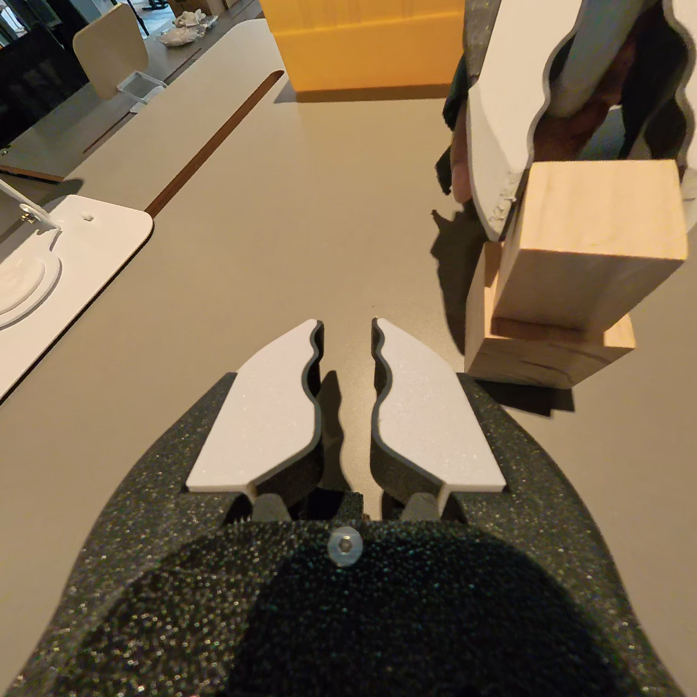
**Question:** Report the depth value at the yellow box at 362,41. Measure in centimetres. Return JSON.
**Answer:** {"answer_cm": 27.5}

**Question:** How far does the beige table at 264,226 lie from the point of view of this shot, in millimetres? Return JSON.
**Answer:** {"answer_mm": 244}

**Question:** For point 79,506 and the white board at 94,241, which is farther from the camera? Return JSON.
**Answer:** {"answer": "white board at 94,241"}

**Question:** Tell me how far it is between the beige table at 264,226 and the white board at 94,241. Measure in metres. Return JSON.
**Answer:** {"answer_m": 0.166}

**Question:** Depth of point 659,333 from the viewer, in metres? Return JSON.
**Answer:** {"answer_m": 0.153}

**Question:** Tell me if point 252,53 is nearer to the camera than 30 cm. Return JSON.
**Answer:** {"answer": false}

